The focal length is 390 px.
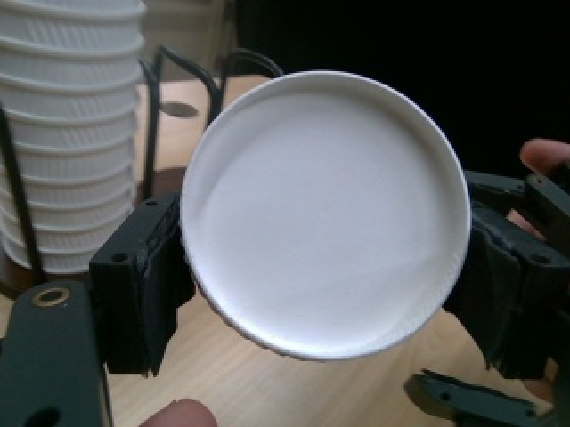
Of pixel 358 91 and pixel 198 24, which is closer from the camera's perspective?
pixel 358 91

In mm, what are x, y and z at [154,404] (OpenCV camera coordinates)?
(-67, 98, 193)

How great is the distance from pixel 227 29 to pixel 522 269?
6.794 feet

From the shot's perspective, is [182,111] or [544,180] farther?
[182,111]

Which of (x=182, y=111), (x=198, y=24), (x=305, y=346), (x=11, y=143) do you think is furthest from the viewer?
(x=198, y=24)

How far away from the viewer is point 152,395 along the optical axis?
0.645 feet

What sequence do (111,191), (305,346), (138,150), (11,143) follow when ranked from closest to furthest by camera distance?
(305,346) < (11,143) < (111,191) < (138,150)

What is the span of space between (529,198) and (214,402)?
0.605 feet

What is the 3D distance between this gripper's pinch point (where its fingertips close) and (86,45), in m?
0.130

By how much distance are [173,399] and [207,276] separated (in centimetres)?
14.8

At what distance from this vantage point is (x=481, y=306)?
0.276ft

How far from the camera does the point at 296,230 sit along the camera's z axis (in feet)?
0.293

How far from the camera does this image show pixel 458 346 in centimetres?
28.1

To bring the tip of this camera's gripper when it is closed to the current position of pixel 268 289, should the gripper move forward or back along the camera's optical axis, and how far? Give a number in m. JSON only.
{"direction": "back", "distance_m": 0.028}

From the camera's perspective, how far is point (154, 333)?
0.078 metres

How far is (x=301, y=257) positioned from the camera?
3.46 inches

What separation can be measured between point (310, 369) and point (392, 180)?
17.8 centimetres

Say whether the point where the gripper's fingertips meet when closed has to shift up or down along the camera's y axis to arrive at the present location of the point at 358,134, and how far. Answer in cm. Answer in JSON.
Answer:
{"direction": "up", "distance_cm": 2.6}

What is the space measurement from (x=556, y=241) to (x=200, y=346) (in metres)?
0.190

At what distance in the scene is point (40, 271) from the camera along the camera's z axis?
0.693 ft

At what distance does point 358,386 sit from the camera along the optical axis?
9.19 inches

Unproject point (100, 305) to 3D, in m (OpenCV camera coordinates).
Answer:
(-0.034, 0.017, 0.071)

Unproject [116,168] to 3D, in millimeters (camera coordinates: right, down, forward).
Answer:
(-94, -25, 211)

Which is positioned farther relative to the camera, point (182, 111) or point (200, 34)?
point (200, 34)

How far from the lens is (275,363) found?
0.759ft

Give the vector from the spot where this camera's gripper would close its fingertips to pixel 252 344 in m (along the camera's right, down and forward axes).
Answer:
(-0.025, 0.074, 0.125)

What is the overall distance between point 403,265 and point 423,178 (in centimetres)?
2.1
